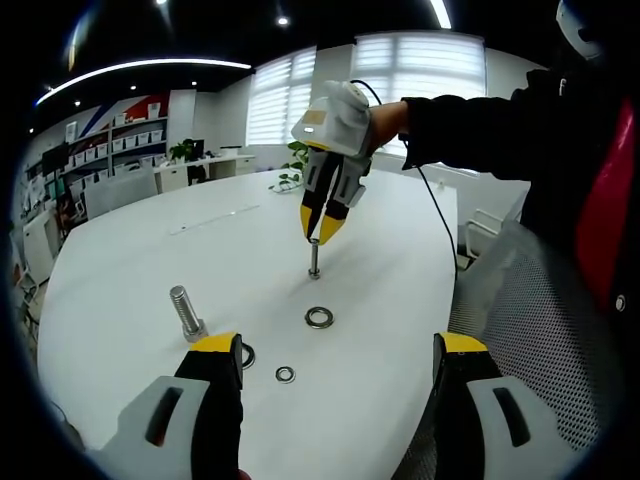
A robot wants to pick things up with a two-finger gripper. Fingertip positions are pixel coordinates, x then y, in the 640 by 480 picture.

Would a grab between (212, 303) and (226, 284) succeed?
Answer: No

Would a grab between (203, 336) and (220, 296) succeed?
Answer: No

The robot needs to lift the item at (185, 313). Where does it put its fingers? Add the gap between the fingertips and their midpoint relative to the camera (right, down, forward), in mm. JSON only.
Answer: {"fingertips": [[168, 319], [203, 304]], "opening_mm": 47, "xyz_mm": [-156, 73, 180]}

